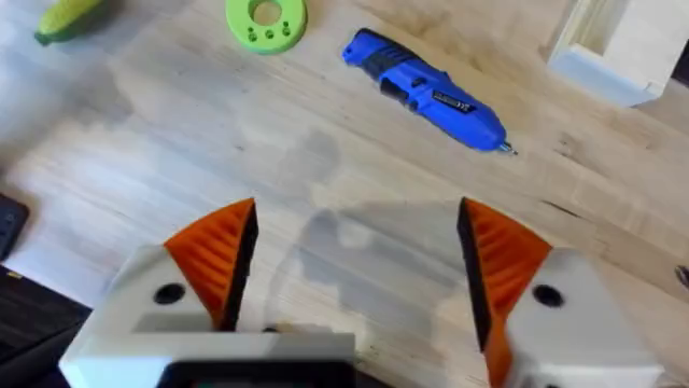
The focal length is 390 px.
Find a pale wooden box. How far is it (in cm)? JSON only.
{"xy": [619, 49], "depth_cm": 42.8}
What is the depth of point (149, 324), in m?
0.106
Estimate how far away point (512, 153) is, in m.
0.472
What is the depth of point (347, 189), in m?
0.463
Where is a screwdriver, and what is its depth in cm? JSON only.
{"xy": [425, 88], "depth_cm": 42.8}
